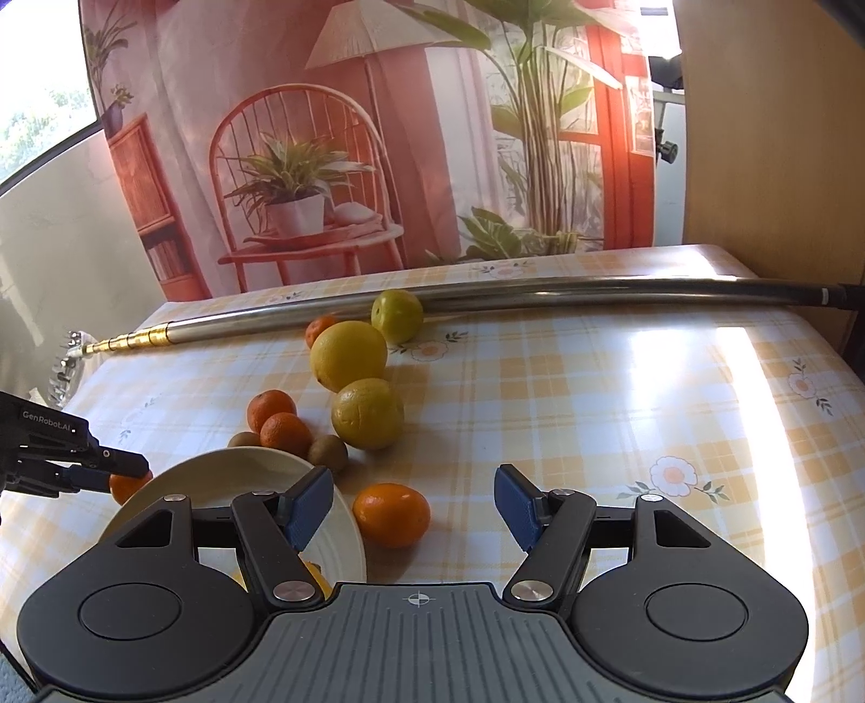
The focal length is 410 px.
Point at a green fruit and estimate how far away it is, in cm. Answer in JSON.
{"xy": [398, 311], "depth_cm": 33.8}
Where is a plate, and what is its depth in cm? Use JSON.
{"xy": [211, 479], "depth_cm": 24.6}
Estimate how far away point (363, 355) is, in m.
0.293
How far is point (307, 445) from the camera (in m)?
0.251
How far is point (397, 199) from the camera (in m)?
0.730
